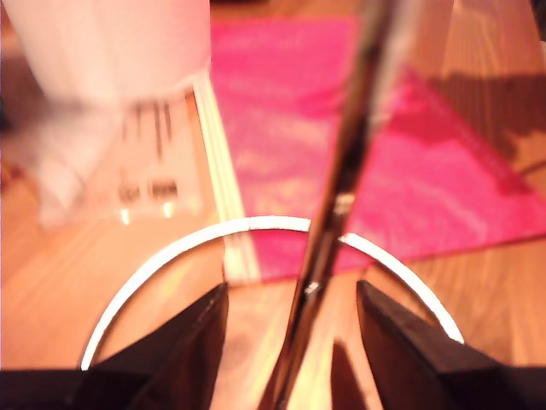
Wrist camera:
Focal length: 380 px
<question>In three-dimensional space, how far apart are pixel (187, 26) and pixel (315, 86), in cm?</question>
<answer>9.2 cm</answer>
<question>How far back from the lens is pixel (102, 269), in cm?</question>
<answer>15.8 cm</answer>
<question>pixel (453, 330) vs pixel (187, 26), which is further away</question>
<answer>pixel (187, 26)</answer>
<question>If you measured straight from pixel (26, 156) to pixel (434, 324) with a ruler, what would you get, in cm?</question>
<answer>20.8 cm</answer>
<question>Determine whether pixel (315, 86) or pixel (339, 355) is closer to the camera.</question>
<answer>pixel (339, 355)</answer>
